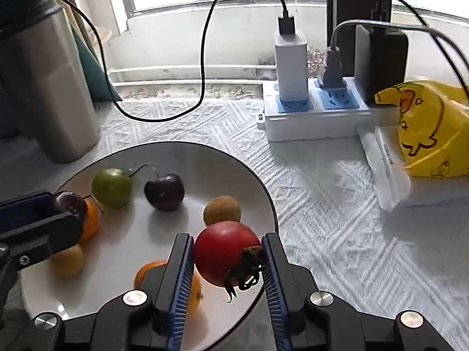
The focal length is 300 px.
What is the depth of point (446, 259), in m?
0.153
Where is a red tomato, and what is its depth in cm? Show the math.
Pixel: (221, 245)
Endpoints: (200, 274), (242, 224)
Span in pixels = sqrt((242 - 200)**2 + (274 - 224)**2) = 65 px
Physical span ~ 2.6 cm
Distance from the camera = focal length * physical span / span in pixels = 300 * 2.6 / 65 = 12.0 cm
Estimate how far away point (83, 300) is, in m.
0.169
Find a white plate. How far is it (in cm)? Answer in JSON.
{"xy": [136, 234], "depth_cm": 20.7}
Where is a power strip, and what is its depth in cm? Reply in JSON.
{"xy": [327, 115], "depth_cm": 25.0}
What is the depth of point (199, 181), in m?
0.228
